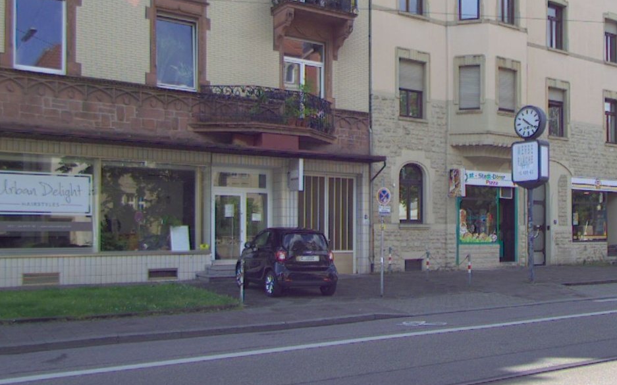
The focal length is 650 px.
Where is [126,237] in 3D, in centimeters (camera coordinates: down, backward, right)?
(134, -2046, -558)

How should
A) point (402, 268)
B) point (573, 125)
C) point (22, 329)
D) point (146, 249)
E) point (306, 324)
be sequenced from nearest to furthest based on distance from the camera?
point (22, 329)
point (306, 324)
point (146, 249)
point (402, 268)
point (573, 125)

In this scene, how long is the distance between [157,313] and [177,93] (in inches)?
320

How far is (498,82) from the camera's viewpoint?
23192 mm

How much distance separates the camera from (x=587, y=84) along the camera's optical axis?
27.5 metres

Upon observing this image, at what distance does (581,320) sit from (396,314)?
3.35 m

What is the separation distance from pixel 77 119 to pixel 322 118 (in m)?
7.16

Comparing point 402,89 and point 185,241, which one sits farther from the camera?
point 402,89

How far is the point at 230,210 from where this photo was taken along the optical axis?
74.1 ft

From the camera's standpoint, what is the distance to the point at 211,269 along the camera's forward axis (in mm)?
17837

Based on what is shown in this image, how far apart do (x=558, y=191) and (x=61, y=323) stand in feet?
69.7

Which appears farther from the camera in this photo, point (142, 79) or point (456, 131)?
point (456, 131)

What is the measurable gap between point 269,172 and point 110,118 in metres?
5.04

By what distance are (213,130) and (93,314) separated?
27.5 feet

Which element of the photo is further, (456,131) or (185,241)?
(456,131)

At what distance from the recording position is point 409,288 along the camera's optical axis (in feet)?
52.3

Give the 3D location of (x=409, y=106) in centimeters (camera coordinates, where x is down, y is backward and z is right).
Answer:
(-294, -2284, 360)

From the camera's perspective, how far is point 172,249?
1786 cm

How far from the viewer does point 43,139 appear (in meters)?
16.4

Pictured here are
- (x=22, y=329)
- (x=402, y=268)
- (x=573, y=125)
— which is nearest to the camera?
(x=22, y=329)

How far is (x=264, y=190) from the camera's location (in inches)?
790

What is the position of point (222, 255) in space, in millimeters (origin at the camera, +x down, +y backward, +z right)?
(1779, -19174, -2503)

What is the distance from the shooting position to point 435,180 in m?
22.8
